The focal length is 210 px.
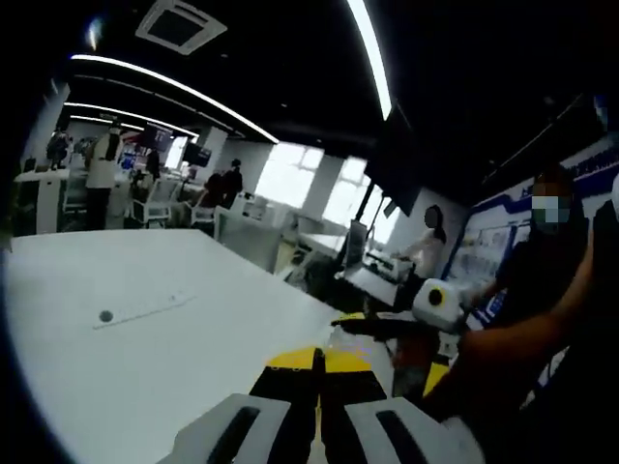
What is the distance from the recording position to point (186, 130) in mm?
4401

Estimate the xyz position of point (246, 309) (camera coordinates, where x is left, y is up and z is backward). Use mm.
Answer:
(214, -171, -550)

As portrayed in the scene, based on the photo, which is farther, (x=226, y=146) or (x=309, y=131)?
(x=226, y=146)

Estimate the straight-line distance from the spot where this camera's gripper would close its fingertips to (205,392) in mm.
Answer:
300

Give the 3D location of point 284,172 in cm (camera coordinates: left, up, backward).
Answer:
(88.9, 197.7, -484.7)

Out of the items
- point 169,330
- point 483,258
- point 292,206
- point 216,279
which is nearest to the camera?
point 169,330

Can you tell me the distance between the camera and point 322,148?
14.906 ft

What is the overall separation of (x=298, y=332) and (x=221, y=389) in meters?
0.302

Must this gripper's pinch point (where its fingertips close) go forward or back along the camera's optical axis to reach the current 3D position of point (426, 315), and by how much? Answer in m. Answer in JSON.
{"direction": "forward", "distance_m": 0.129}

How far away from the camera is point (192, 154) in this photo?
2.518 metres

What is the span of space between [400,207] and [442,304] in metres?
0.830

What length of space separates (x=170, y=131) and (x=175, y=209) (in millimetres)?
1242

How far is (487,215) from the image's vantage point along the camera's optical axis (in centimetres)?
231.7

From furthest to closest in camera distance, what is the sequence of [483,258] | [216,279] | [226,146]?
[226,146] → [483,258] → [216,279]

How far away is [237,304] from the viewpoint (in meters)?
0.555

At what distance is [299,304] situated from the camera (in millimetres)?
709

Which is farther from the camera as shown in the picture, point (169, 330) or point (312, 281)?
point (312, 281)

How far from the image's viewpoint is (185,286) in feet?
1.670

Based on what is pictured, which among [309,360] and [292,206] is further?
[292,206]

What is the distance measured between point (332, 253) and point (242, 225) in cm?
116.6

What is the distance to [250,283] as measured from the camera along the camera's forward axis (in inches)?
28.13

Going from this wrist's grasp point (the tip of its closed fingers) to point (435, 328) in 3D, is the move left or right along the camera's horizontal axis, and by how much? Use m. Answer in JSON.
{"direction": "right", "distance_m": 0.167}

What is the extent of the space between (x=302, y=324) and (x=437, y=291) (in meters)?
0.443

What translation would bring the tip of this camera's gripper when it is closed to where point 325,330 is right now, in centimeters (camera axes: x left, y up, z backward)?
(-1.9, -19.8, -48.5)

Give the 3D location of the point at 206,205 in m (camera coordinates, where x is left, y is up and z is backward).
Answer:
(1.625, 0.651, -2.554)

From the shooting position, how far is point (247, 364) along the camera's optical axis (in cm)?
35.8

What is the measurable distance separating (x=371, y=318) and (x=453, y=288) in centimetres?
12.5
